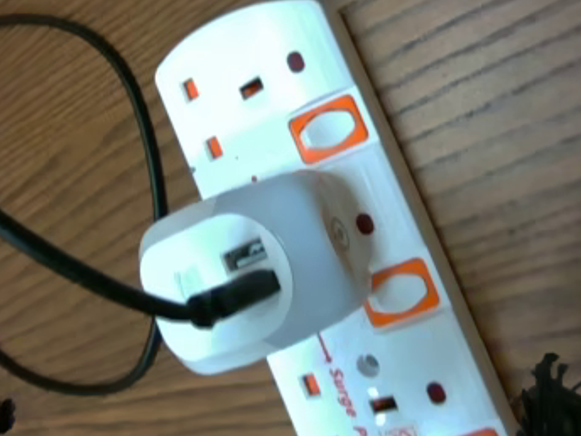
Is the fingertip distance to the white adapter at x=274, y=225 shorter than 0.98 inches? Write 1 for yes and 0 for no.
0
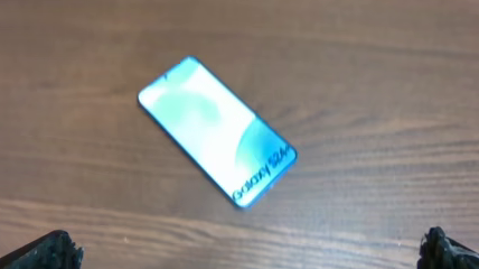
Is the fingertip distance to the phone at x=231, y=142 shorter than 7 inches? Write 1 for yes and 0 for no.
0
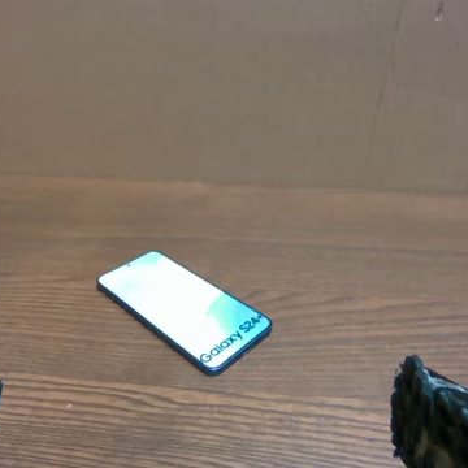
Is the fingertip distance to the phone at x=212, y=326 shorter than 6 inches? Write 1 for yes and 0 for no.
0
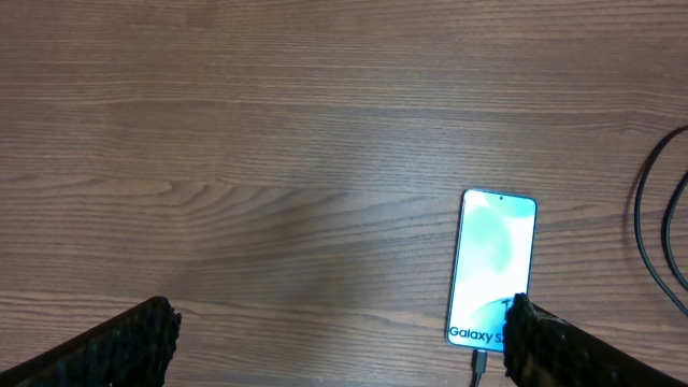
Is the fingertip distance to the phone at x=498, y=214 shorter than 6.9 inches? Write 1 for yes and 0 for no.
0
